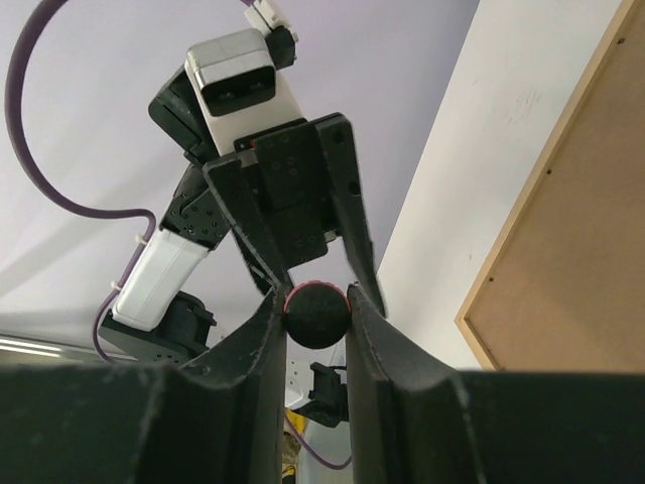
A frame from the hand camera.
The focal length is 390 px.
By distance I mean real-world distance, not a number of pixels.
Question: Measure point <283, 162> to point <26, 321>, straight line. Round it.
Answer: 95cm.

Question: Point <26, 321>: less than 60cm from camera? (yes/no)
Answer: No.

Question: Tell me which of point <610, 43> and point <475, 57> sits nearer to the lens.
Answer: Point <610, 43>.

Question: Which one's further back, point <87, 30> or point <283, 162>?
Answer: Point <87, 30>.

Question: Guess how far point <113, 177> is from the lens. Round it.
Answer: 78cm.

